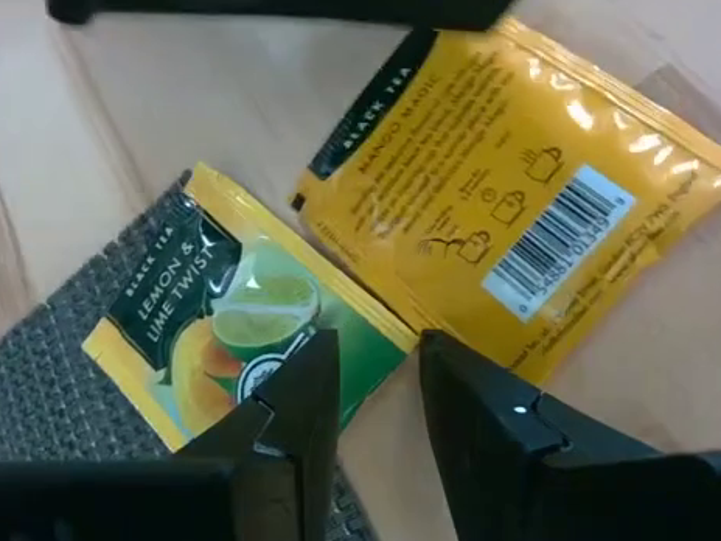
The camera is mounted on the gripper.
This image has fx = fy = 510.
The straight-line distance between the lemon-and-lime sachet located at (227, 330) and point (210, 285) is 14 mm.
Point (375, 42) sits 129 mm from the camera.
Along the camera's viewing axis, the lemon-and-lime sachet located at (227, 330) is 131 mm out.
The range from the camera to point (50, 436) is 155 mm.
